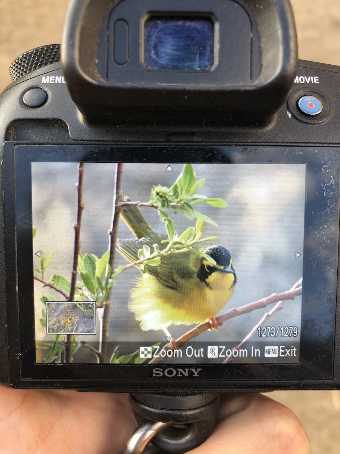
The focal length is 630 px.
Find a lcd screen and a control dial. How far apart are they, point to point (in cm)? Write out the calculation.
Lcd screen: at (169, 261), depth ≈ 14.3 cm
Control dial: at (34, 60), depth ≈ 15.0 cm
Offset in the image plane ≈ 5.7 cm
Depth offset = 15.0 - 14.3 = 0.7 cm
Total distance = √(offset in the image plane² + depth offset²) = √(5.7² + 0.7²) = 5.7 cm
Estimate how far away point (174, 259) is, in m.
0.14
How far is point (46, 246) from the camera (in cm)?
14.3
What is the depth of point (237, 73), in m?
0.13
